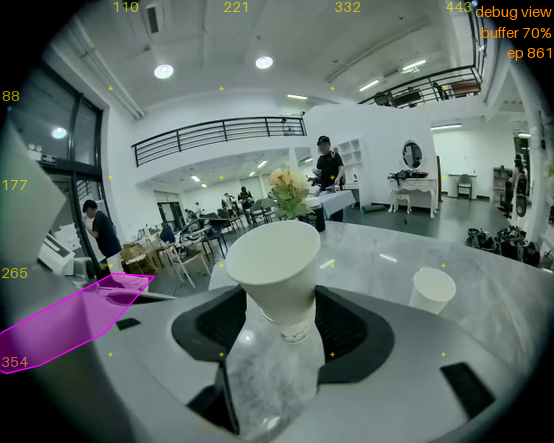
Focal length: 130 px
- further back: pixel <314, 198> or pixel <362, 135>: pixel <362, 135>
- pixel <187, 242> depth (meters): 1.69
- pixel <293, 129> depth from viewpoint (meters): 4.50
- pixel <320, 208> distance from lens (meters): 0.57
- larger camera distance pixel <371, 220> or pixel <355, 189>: pixel <355, 189>
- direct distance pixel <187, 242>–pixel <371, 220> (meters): 3.35
